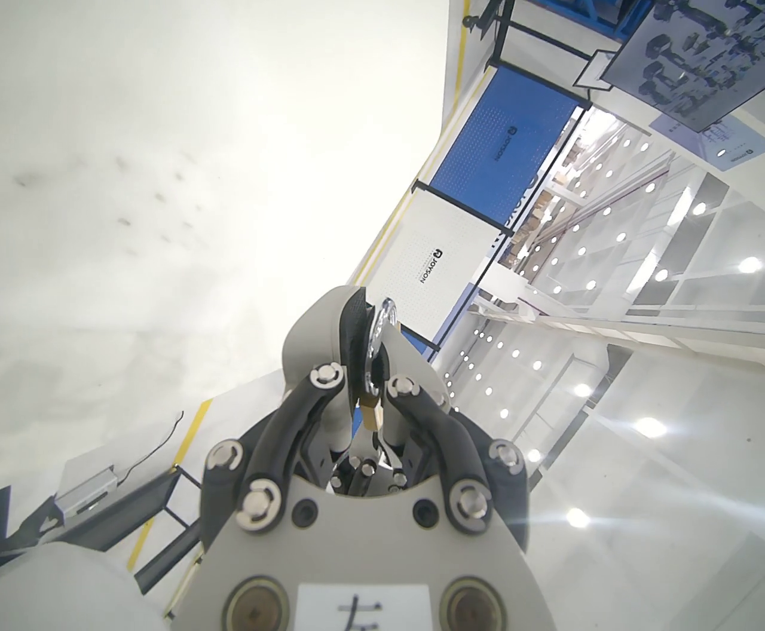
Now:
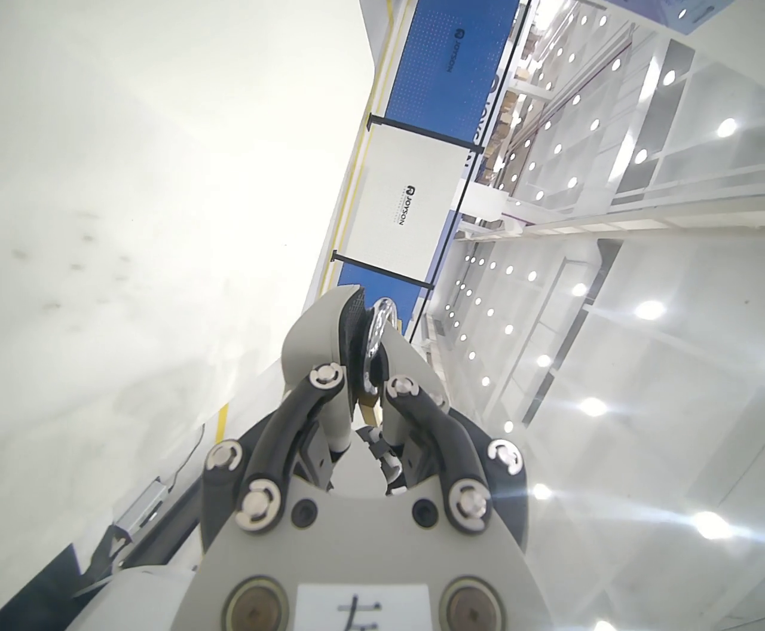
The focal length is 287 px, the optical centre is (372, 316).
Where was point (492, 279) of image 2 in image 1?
[497, 359]
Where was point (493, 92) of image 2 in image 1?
[530, 189]
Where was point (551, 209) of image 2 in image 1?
[566, 305]
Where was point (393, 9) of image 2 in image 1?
[459, 98]
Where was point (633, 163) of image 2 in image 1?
[653, 280]
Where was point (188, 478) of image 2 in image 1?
[142, 476]
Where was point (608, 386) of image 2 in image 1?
[597, 499]
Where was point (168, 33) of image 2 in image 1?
[302, 38]
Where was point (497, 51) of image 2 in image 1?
[541, 154]
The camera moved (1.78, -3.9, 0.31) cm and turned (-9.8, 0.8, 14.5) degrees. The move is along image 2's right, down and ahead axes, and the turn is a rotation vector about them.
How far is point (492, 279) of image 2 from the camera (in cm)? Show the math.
Match in image 1: (497, 359)
Lens distortion: small
With the camera's turn undone = (497, 359) rotated by (9.8, -0.8, -14.5) degrees = (493, 278)
Parallax in x = 493 - 492 = 1 px, too small to triangulate
Depth by eye: about 1087.2 cm
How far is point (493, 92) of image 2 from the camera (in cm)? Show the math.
Match in image 1: (530, 189)
Lens distortion: too large to triangulate
Depth by eye: about 252.9 cm
